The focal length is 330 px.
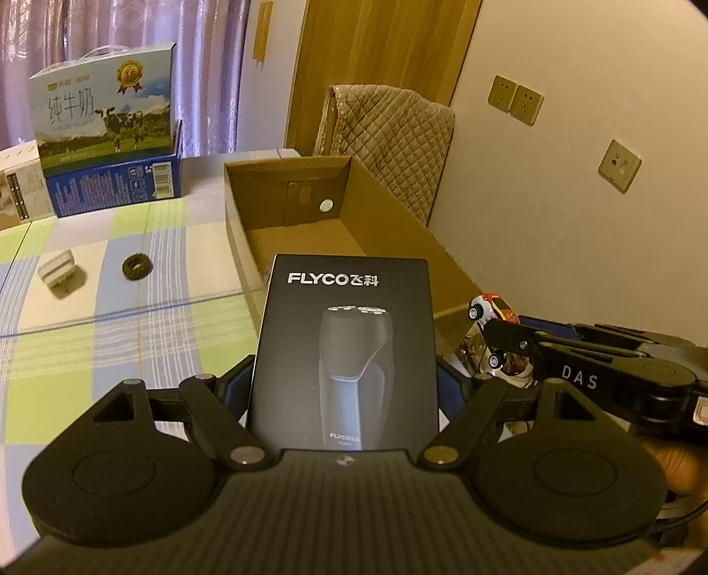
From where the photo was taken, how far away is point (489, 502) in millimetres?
44

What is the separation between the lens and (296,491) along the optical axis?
5.0 centimetres

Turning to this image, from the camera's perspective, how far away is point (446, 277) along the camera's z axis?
1.234ft

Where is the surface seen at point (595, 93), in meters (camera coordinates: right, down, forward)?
(0.554, -0.415, 0.484)

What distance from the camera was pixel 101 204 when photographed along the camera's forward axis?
496 millimetres

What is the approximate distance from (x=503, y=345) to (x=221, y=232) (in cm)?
47.0

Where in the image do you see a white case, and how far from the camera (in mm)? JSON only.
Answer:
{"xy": [60, 270], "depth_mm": 338}

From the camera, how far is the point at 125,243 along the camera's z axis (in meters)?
0.46

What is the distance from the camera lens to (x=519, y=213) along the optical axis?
77.8 centimetres

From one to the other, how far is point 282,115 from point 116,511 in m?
0.89

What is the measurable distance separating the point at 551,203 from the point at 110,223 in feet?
3.13

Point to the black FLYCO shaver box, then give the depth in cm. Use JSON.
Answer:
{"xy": [345, 354], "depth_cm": 13.4}

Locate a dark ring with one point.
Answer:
(137, 266)

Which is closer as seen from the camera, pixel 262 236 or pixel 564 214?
pixel 262 236

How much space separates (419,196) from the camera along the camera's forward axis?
1003 millimetres

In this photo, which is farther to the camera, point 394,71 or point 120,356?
point 394,71

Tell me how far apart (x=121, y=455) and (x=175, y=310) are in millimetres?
392

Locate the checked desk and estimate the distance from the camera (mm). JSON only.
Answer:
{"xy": [186, 310], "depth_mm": 404}

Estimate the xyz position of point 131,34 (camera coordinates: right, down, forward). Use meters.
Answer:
(-0.920, -1.057, 0.888)

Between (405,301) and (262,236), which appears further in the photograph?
(262,236)

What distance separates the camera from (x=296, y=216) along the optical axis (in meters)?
0.56
